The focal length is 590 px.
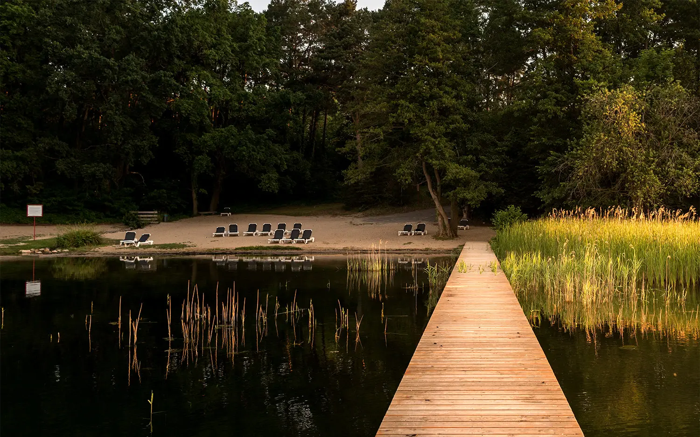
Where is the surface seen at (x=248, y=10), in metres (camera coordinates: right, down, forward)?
(-6.21, -12.78, 36.22)

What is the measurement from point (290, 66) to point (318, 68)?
4.43 m

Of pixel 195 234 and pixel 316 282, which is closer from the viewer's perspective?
pixel 316 282

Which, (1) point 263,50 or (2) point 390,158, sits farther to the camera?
(1) point 263,50

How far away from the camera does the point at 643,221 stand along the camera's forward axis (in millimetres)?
14109

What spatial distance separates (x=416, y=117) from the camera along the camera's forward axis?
22016 mm

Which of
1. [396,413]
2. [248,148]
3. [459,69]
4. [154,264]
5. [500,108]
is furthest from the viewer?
[248,148]

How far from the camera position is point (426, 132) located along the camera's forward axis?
21.5 m

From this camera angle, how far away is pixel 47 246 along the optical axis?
70.8 feet

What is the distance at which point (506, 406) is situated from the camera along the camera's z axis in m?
4.46

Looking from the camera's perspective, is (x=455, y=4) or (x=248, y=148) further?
(x=248, y=148)

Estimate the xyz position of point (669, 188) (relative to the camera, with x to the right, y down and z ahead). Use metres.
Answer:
(10.29, -0.96, 19.08)

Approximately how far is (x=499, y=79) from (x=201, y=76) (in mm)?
18723

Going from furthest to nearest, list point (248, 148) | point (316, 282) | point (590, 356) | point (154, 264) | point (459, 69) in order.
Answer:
point (248, 148), point (459, 69), point (154, 264), point (316, 282), point (590, 356)

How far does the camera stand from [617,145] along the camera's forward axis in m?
18.7

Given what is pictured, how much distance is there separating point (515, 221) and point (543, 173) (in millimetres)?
4697

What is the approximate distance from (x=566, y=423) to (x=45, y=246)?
21.5 meters

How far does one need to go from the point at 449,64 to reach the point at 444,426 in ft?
65.2

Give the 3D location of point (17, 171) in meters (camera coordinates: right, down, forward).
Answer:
(-16.35, -2.31, 29.11)

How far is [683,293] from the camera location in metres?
11.1

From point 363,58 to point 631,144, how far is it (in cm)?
1754

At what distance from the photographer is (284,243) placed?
75.2 ft

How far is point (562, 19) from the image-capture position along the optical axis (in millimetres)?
22000
